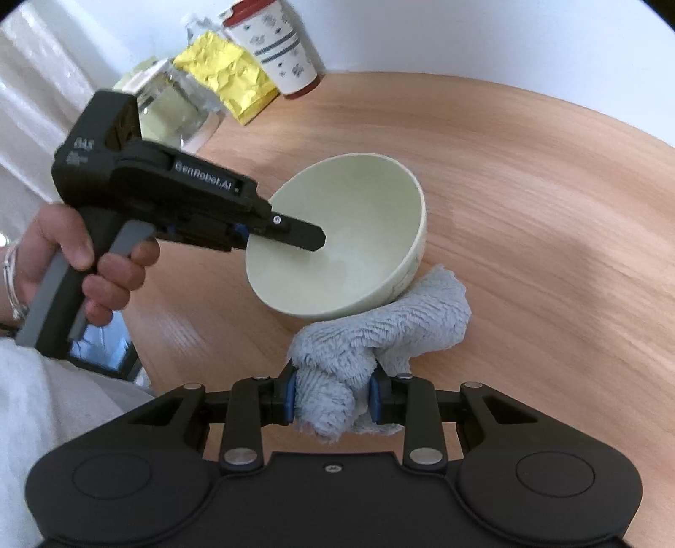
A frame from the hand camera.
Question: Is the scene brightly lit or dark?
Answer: The scene is brightly lit.

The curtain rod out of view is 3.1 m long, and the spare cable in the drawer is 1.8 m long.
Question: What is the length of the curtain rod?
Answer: The curtain rod is 3.1 m long.

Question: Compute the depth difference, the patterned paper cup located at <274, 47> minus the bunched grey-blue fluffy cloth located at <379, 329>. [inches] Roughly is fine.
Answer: That's about 8 inches.

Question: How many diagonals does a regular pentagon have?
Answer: Five diagonals.

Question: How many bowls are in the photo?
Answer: One bowl.

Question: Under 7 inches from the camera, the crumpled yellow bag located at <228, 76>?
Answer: No

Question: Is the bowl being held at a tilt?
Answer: Yes, the bowl is tilted up on its side.

